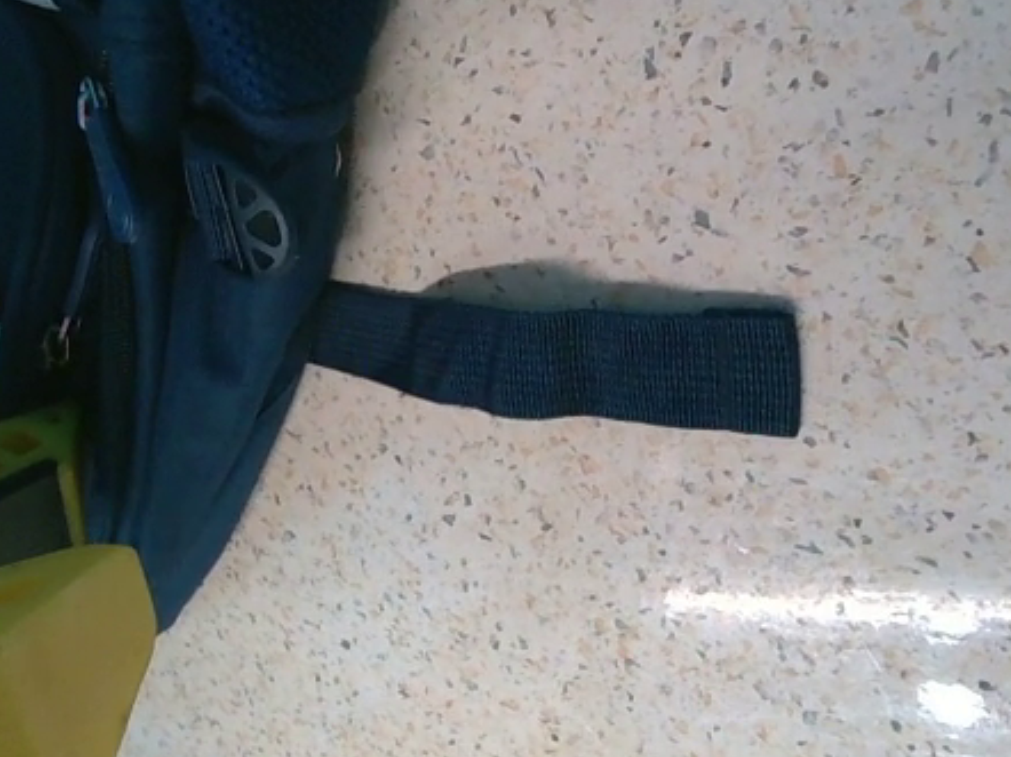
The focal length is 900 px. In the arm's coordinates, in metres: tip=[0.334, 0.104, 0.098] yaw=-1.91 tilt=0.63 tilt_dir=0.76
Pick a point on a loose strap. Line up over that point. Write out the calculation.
Loose strap: pixel (570, 362)
Going straight down, the gripper lands at: (845, 367)
Gap right in the picture ≈ -0.058 m
Gap up in the picture ≈ -0.007 m
Picture right, in the arm's axes = (cos(yaw), sin(yaw)) = (cos(-1.91), sin(-1.91)) = (-0.333, -0.943)
Picture up, in the arm's axes = (-sin(yaw), cos(yaw)) = (0.943, -0.333)
Move = gap right × picture right + gap up × picture up = -0.058 × (-0.333, -0.943) + (-0.007) × (0.943, -0.333) = (0.013, 0.057) m
Goal = tip + move = (0.334, 0.104) + (0.013, 0.057) = (0.347, 0.161) m
Distance to move = √(0.013² + 0.057²) = 0.058 m
Already lined up (within 0.02 m)? 0.058 ≥ 0.02, so no
